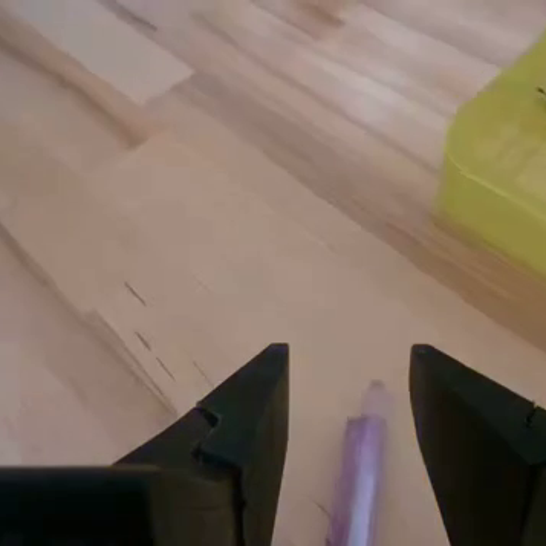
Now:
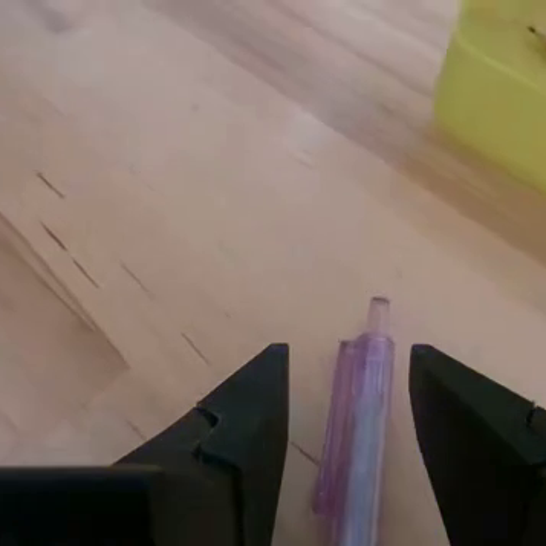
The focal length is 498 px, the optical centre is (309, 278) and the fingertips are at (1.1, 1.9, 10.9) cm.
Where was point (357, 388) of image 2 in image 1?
[357, 461]
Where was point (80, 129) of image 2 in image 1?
[153, 241]
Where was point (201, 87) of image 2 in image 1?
[244, 190]
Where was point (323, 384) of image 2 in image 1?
[333, 456]
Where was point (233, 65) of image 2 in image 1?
[269, 163]
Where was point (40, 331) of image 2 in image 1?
[137, 414]
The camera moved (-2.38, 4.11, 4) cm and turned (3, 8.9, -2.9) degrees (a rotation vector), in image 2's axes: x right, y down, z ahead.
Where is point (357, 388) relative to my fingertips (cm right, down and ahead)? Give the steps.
Match in image 1: (357, 461)
Lens distortion: small
Without the rotation = (357, 461) rotated by (-3, -8.9, 2.9) degrees = (269, 491)
Shift in y = 491 - 388 = 103 px
Pixels from centre = 491 - 278 = 213 px
Depth = (focal length * move down - pixels from centre * move ahead) / shift = (498 * 4.11 - 213 * 4) / 103 = (2046.78 - 852) / 103 = 1194.78 / 103 = 11.6 cm
Right of the camera = (x - centre x) * depth / focal length = (357 - 309) * 11.6 / 498 = 1.1 cm
Down from the camera = (y - centre y) * depth / focal length = (388 - 278) * 11.6 / 498 = 2.6 cm
From the fingertips = (right, down, depth) - fingertips = (1.1, 2.6, 11.6) - (1.1, 1.9, 10.9) = (0.0, 0.7, 0.7) cm
Between the fingers? yes
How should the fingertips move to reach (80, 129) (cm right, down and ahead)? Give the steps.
Match in image 1: (153, 241)
Lens distortion: small
Without the rotation = (153, 241) rotated by (-3, -8.9, 2.9) degrees = (65, 255)
Shift in y = 255 - 129 = 126 px
Pixels from centre = 255 - 278 = -23 px
Depth = (focal length * move down - pixels from centre * move ahead) / shift = (498 * 4.11 - (-23) * 4) / 126 = (2046.78 - (-92)) / 126 = 2138.78 / 126 = 17.0 cm
Right of the camera = (x - centre x) * depth / focal length = (80 - 309) * 17.0 / 498 = -7.8 cm
Down from the camera = (y - centre y) * depth / focal length = (129 - 278) * 17.0 / 498 = -5.1 cm
From the fingertips = (right, down, depth) - fingertips = (-7.8, -5.1, 17.0) - (1.1, 1.9, 10.9) = (-8.9, -7.0, 6.1) cm
Between the fingers? no
